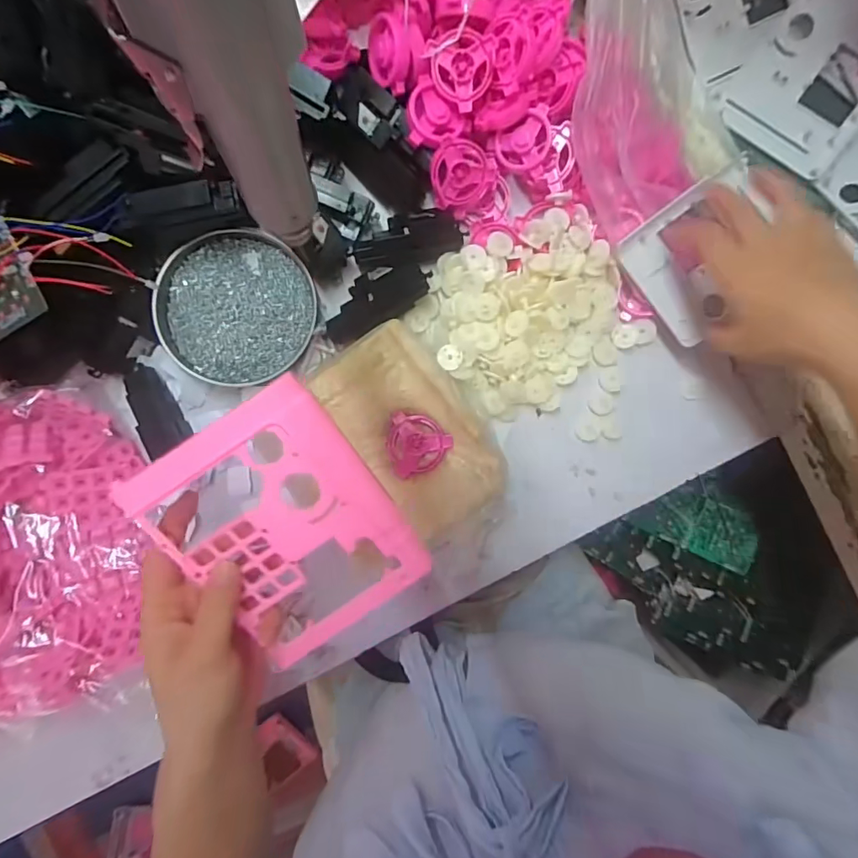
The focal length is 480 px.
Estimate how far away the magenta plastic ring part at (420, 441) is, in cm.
42.3
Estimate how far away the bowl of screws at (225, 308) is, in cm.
42.5
